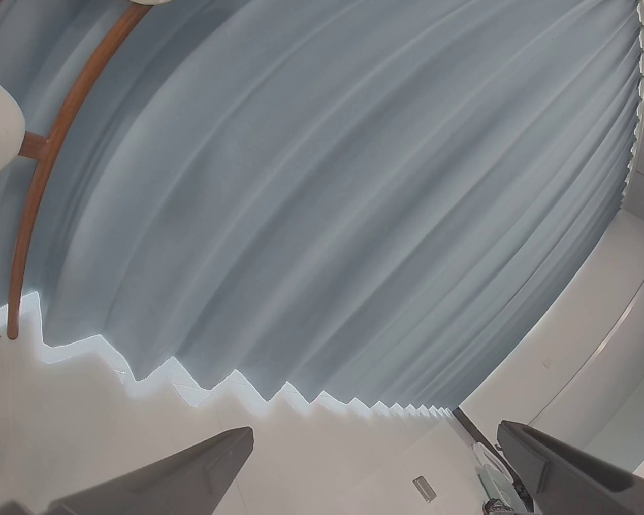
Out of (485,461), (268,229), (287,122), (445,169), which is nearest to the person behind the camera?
(287,122)

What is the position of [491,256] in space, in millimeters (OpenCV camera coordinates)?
(669, -20, 918)

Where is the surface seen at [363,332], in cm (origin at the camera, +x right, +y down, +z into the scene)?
(13.5, 24.5, 83.2)

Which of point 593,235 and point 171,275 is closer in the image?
point 171,275

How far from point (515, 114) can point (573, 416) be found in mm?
2448

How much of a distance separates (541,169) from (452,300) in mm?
624

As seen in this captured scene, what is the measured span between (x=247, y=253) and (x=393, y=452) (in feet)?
3.37

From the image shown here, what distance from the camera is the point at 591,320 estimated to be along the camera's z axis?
5.144ft

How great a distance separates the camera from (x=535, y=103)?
0.60 meters

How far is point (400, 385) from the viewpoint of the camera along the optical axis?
1.18 m

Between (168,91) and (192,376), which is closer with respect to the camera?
(168,91)

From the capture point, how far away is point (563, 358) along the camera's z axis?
1603 millimetres

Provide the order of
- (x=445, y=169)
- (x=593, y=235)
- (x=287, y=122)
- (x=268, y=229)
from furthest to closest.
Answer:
(x=593, y=235) → (x=445, y=169) → (x=268, y=229) → (x=287, y=122)

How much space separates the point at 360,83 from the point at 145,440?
2.555 feet

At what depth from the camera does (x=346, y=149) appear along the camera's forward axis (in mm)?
547

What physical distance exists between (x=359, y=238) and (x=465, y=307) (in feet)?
2.27

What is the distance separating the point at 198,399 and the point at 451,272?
89.1cm

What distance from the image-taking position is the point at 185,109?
1.220ft

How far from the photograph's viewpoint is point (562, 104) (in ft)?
2.18

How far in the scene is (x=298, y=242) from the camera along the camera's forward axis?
56.1cm

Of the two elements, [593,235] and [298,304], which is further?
[593,235]

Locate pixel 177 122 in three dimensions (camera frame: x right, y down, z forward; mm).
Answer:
(-228, -214, 377)

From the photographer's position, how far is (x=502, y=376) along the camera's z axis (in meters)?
1.89
